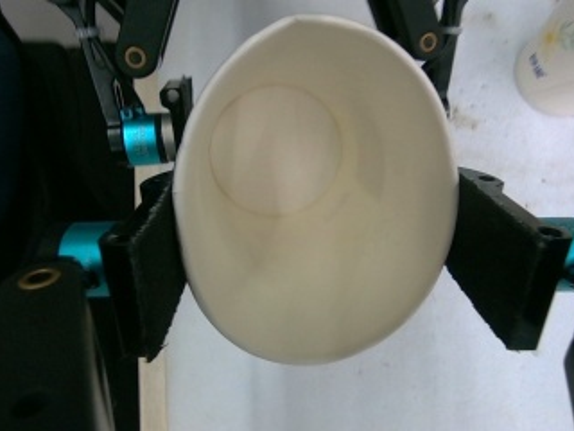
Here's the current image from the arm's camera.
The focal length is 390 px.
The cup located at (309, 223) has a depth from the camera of 13cm.
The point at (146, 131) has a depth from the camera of 10cm.
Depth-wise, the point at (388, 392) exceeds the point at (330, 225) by 7cm.
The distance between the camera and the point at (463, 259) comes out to 9cm.
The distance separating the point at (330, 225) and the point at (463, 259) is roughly 5cm.
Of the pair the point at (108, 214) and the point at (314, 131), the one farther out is the point at (108, 214).
